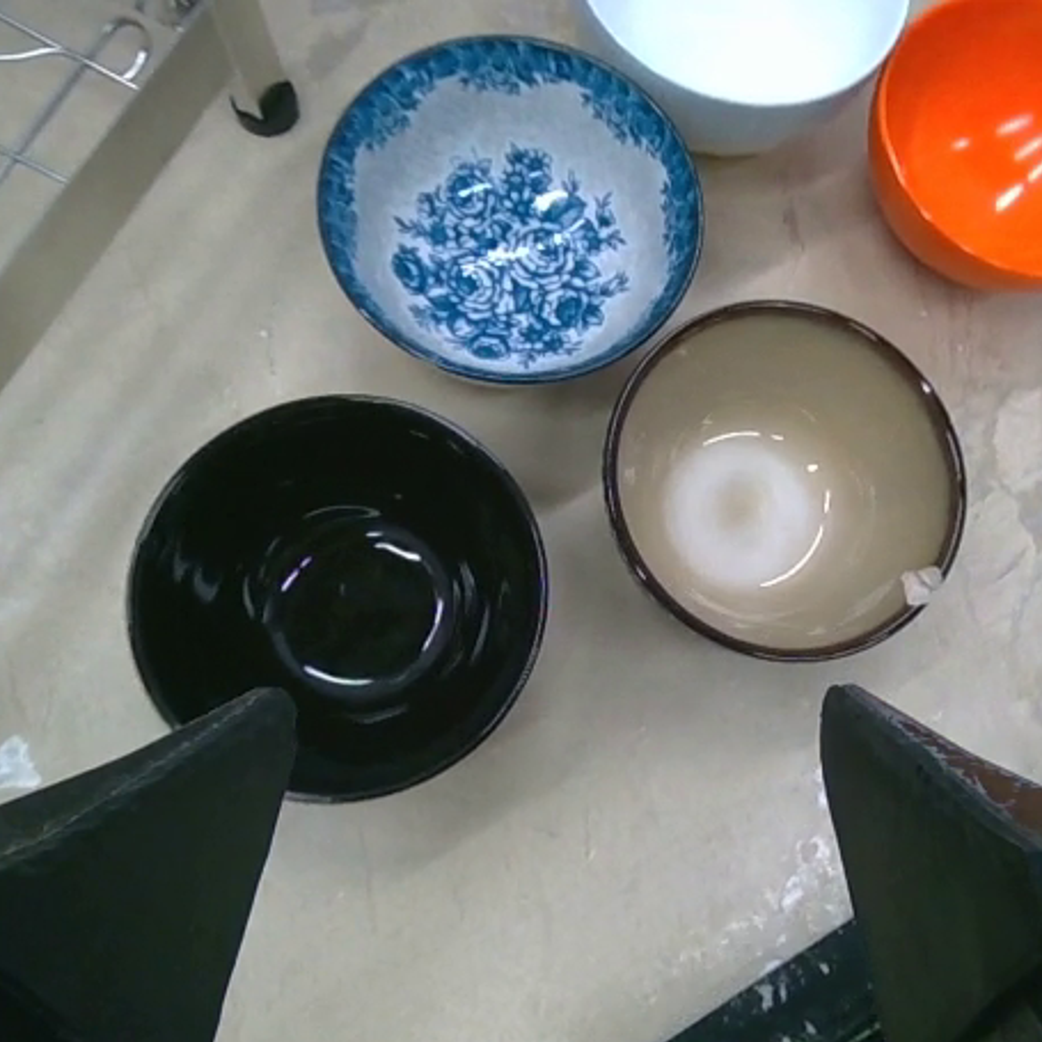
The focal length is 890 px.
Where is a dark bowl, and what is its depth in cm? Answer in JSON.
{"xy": [342, 555], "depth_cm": 29.1}
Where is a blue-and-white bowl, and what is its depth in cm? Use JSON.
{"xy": [509, 193], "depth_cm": 32.0}
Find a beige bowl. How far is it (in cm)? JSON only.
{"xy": [784, 468], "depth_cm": 32.4}
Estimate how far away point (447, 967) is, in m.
0.285
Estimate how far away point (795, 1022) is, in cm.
29.7
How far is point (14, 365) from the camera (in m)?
0.250
